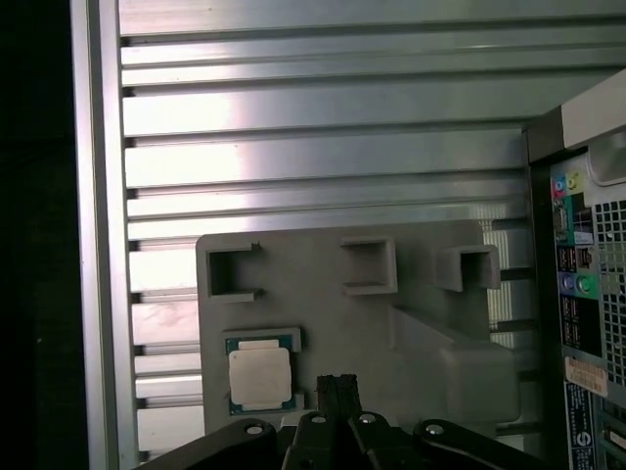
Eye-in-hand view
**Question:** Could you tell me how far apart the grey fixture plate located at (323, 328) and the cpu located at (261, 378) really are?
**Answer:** Just about 5.7 cm.

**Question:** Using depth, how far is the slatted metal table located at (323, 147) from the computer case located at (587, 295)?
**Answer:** About 21.0 cm apart.

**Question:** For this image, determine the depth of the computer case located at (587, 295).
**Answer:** Around 25.4 cm.

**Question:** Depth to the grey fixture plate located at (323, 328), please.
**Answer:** About 29.0 cm from the camera.

